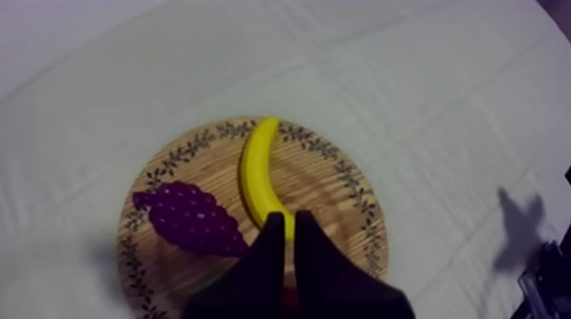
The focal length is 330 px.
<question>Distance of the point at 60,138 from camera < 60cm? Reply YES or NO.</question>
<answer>YES</answer>
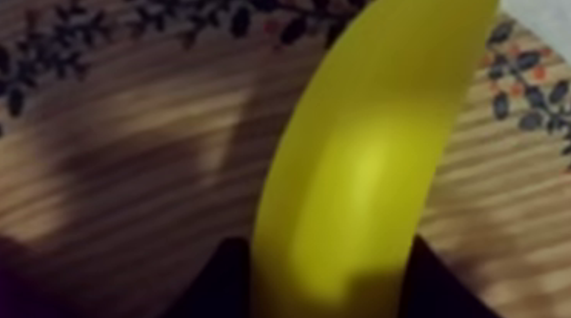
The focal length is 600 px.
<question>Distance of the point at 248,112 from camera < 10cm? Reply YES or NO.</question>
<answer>NO</answer>
